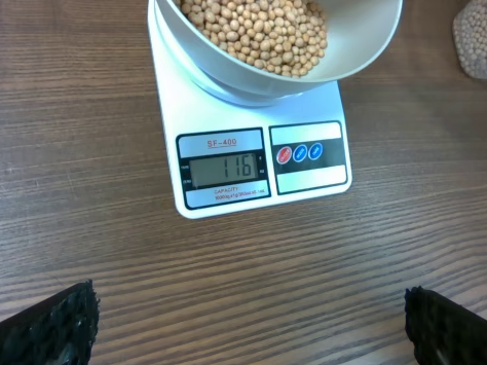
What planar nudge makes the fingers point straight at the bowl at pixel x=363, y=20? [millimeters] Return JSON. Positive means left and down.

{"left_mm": -76, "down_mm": -74}

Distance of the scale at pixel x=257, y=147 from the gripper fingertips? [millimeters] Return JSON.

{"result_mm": 179}

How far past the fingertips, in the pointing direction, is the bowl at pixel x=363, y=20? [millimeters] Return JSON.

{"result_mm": 201}

